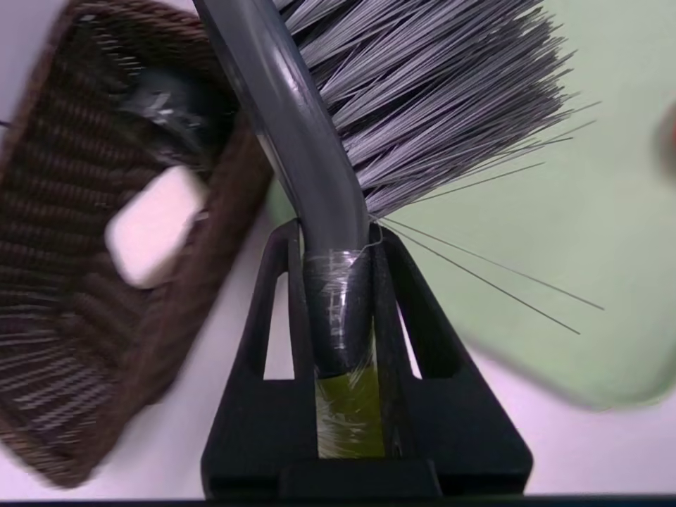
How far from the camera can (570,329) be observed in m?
0.269

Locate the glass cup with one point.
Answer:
(165, 112)

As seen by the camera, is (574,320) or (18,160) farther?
(18,160)

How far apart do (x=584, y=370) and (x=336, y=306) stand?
21.4 cm

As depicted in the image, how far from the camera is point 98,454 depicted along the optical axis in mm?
250

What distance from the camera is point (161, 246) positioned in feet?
1.052

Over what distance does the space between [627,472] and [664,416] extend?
0.035 meters

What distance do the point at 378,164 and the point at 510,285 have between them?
0.619 feet

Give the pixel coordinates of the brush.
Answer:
[412,91]

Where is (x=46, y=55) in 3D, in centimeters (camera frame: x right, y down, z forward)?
(-20.7, -14.1, 30.1)

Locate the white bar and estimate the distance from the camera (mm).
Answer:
(154,225), 326 mm

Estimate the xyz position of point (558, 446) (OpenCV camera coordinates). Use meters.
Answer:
(0.121, 0.107, 0.264)

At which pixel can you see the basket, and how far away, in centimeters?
(52, 339), 36.3 centimeters

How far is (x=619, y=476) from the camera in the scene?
25.3cm

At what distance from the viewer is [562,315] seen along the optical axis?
0.889 ft

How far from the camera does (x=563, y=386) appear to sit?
0.266 meters

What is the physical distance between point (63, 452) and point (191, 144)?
0.700ft

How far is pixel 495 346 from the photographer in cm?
28.0

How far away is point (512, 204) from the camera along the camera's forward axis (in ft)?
0.945

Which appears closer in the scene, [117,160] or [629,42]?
[629,42]

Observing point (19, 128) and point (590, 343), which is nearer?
point (590, 343)
